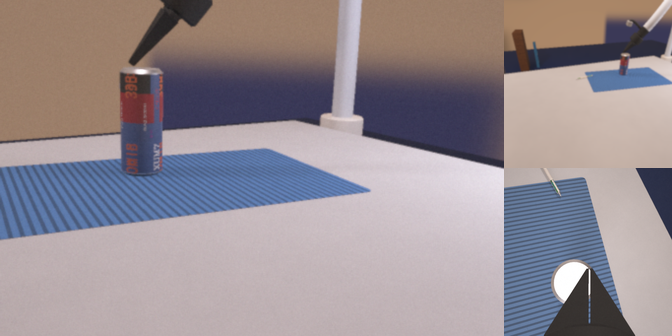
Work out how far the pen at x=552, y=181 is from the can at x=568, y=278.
roughly 10.2 inches
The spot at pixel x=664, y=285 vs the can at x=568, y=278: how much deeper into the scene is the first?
roughly 5.9 inches
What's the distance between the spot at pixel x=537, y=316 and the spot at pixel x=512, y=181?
roughly 12.0 inches
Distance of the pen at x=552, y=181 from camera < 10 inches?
no
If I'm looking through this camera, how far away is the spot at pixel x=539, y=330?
roughly 10.2 inches
